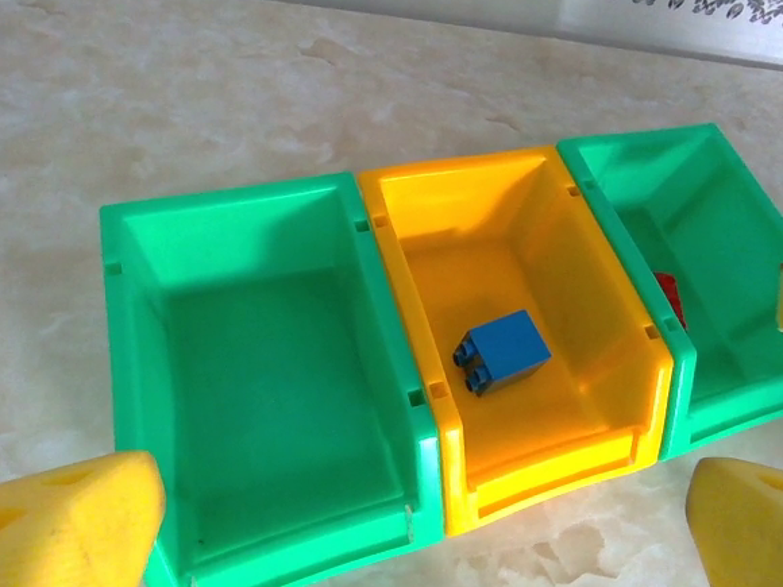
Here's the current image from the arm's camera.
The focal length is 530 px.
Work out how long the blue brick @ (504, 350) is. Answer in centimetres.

roughly 4.8 cm

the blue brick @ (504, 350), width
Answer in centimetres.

roughly 3.2 cm

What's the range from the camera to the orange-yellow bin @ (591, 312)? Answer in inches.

roughly 11.5 in

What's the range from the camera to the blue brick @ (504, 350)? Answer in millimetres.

roughly 289 mm

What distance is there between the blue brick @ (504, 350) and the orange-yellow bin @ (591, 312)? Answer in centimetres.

roughly 5.3 cm

